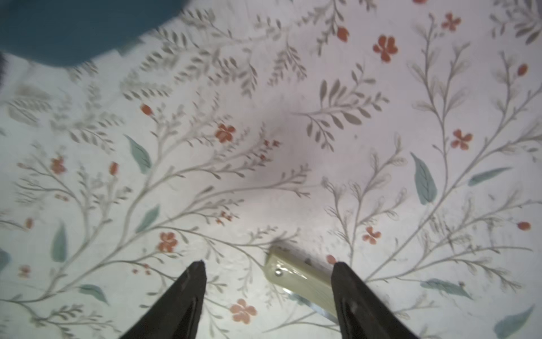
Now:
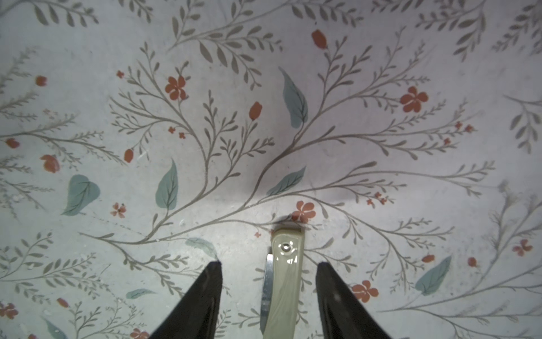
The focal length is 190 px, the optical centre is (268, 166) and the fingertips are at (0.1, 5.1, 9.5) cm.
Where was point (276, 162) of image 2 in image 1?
[137, 204]
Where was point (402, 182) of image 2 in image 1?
[239, 197]
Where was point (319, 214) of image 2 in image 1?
[181, 241]
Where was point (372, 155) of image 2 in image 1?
[208, 181]
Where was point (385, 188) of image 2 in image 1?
[227, 206]
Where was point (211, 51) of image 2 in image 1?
[77, 135]
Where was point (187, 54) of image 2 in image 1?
[62, 141]
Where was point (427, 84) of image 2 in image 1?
[230, 119]
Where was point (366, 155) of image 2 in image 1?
[203, 182]
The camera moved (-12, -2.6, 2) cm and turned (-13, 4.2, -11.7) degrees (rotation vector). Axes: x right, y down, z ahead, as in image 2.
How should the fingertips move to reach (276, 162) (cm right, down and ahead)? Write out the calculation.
In image 1: (137, 204)
Lens distortion: small
Corrected for the turn = (137, 204) rotated by (13, -4.2, 11.7) degrees = (115, 131)
Disparity in x = 115 - 276 = -161 px
Pixels from centre = 115 - 268 = -153 px
Depth = (focal length * move right - pixels from centre * move ahead) / disparity = (190 * (-12) - (-153) * 2) / (-161) = (-2280 - (-306)) / (-161) = -1974 / (-161) = 12.3 cm
Right of the camera = (x - centre x) * depth / focal length = (276 - 268) * 12.3 / 190 = 0.5 cm
Down from the camera = (y - centre y) * depth / focal length = (162 - 166) * 12.3 / 190 = -0.3 cm
From the fingertips = (right, down, depth) - fingertips = (0.5, -0.3, 12.3) - (0.1, 5.1, 9.5) = (0.4, -5.4, 2.8) cm
Is that point where the fingertips would close? no
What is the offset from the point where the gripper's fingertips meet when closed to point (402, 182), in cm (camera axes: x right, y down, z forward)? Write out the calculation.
In image 1: (239, 197)
Lens distortion: small
Corrected for the turn = (239, 197) rotated by (13, -4.2, 11.7) degrees = (224, 146)
Disparity in x = 224 - 402 = -178 px
Pixels from centre = 224 - 268 = -44 px
Depth = (focal length * move right - pixels from centre * move ahead) / disparity = (190 * (-12) - (-44) * 2) / (-178) = (-2280 - (-88)) / (-178) = -2192 / (-178) = 12.3 cm
Right of the camera = (x - centre x) * depth / focal length = (402 - 268) * 12.3 / 190 = 8.7 cm
Down from the camera = (y - centre y) * depth / focal length = (182 - 166) * 12.3 / 190 = 1.0 cm
From the fingertips = (right, down, depth) - fingertips = (8.7, 1.0, 12.3) - (0.1, 5.1, 9.5) = (8.6, -4.1, 2.8) cm
Is that point where the fingertips would close? no
